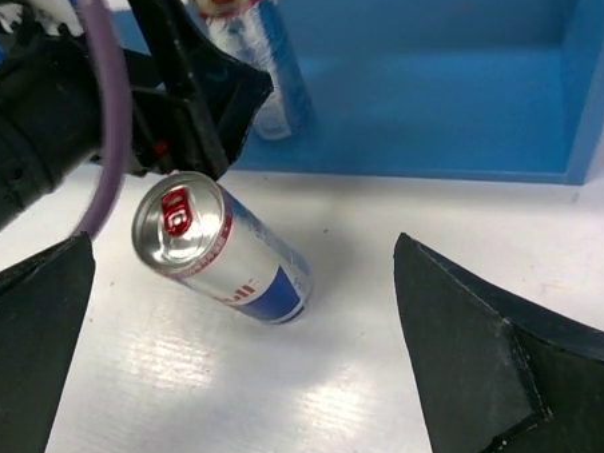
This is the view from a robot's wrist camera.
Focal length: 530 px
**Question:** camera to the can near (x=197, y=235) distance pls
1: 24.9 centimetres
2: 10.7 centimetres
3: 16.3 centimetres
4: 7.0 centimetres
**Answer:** 1

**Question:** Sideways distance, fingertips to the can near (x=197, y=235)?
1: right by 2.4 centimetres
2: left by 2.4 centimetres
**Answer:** 2

